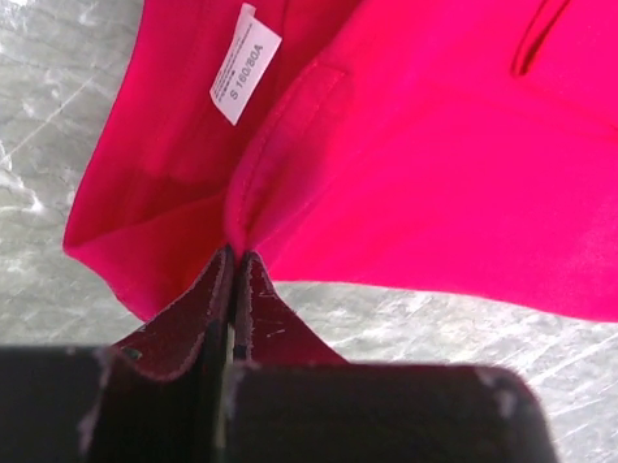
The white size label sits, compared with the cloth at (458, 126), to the left in the photo.
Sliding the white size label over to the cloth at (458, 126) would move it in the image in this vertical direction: down.
